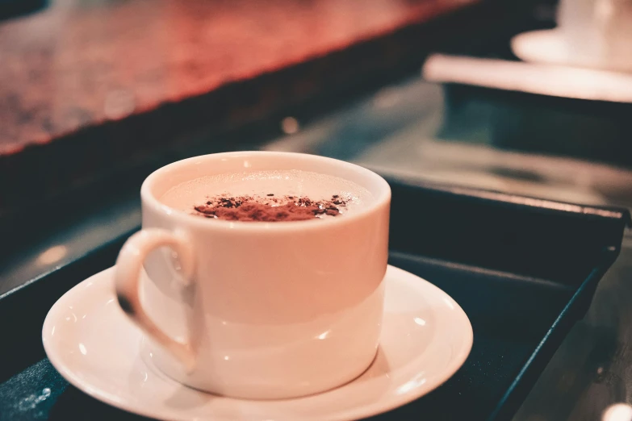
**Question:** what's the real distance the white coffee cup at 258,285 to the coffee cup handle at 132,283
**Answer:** 1.6 in

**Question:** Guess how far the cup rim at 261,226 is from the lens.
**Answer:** 12.7 in

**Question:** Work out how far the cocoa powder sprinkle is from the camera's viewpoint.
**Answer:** 14.0 in

